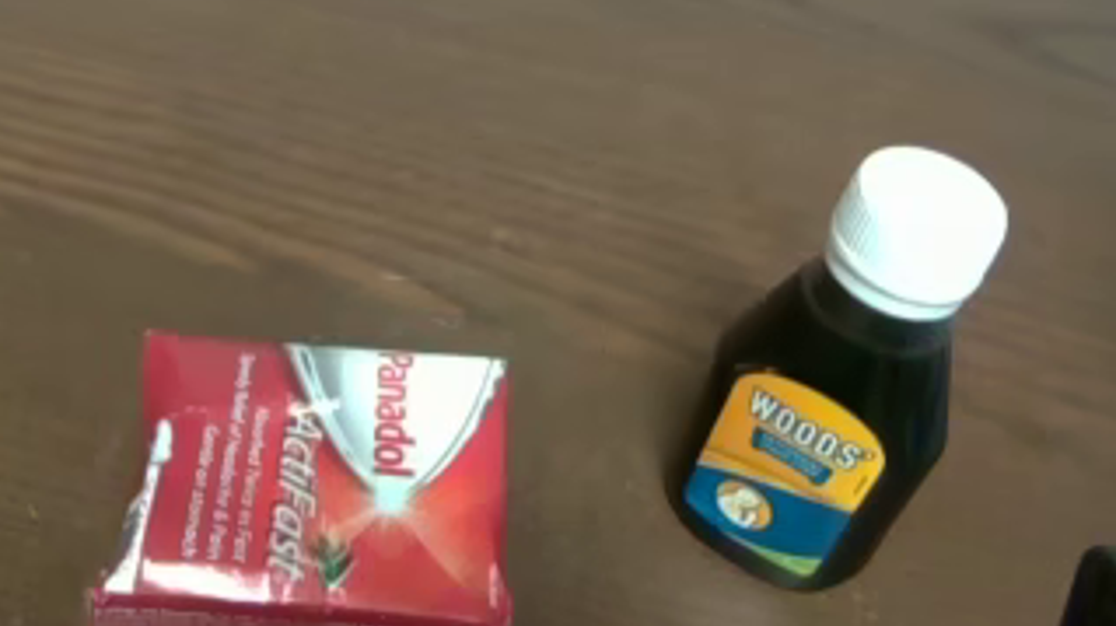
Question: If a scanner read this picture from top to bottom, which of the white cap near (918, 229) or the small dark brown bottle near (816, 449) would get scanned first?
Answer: the white cap

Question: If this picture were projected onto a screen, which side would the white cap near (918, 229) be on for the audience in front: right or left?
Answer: right

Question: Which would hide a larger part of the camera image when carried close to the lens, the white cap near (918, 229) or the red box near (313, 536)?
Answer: the red box

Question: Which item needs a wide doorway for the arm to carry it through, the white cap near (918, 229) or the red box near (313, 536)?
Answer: the red box

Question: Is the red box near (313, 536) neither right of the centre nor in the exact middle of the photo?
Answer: yes

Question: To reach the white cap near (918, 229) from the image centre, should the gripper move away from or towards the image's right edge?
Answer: towards

